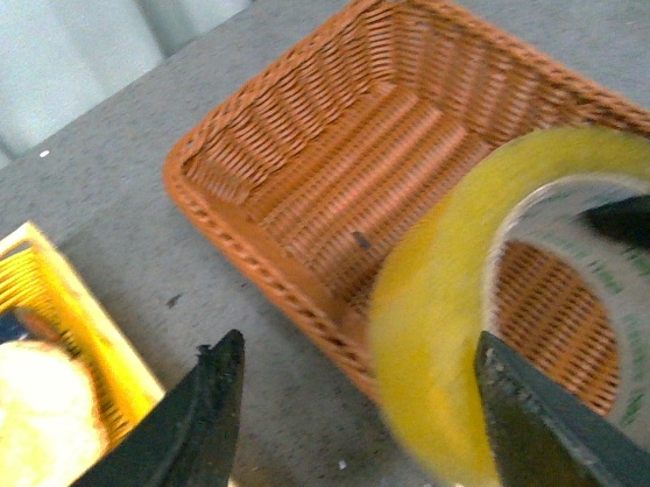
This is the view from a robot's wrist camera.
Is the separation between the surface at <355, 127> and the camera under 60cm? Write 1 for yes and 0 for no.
1

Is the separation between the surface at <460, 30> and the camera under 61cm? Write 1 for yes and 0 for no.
1

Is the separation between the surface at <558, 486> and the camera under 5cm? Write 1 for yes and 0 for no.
0

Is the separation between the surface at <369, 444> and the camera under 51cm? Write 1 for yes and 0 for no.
1

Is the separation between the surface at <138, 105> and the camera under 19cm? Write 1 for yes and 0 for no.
0

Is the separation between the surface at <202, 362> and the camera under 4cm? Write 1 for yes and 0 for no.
0

